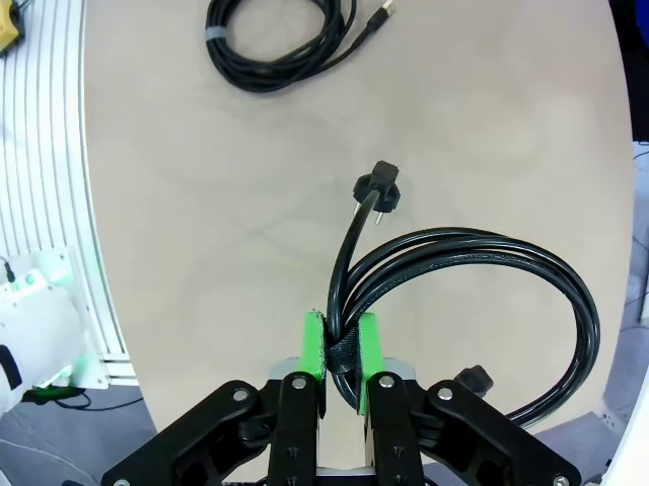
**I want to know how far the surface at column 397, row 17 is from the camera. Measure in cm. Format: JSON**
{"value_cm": 28.1}

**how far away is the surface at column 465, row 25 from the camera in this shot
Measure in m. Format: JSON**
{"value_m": 0.283}

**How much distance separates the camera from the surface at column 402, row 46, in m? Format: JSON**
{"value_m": 0.288}

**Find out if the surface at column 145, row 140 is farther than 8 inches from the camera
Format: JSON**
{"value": true}

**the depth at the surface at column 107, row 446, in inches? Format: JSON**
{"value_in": 56.8}

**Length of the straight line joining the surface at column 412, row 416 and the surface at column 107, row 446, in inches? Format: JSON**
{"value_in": 78.4}

